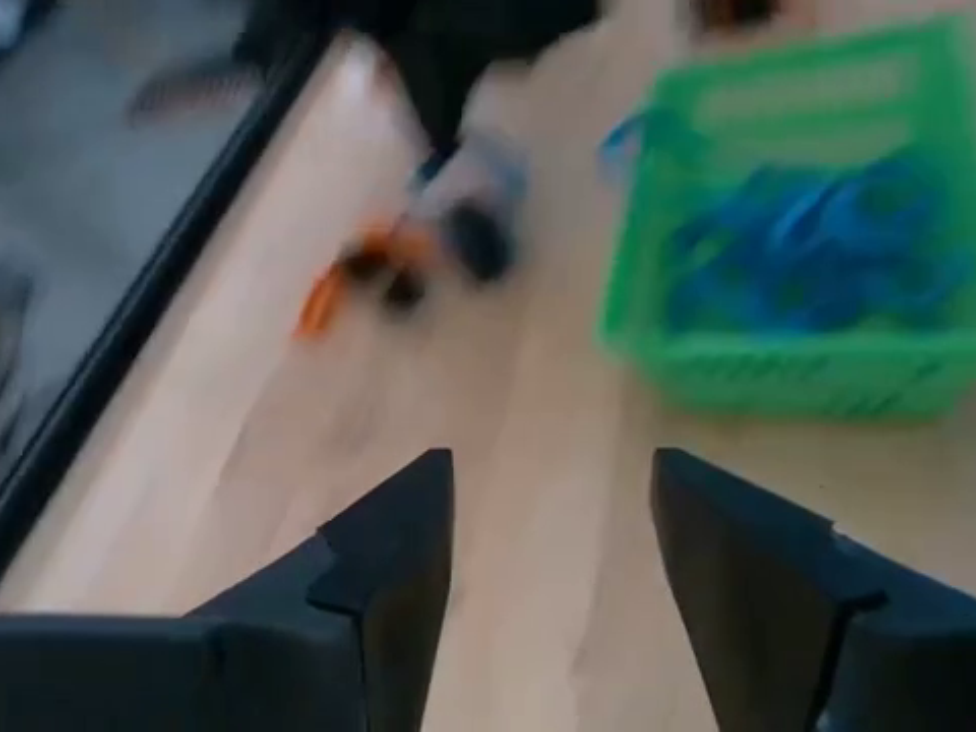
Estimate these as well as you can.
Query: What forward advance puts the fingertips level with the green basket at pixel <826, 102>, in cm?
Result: 18.7
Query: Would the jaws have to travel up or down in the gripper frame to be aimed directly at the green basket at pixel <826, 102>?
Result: up
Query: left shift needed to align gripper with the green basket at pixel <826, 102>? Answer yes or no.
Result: no
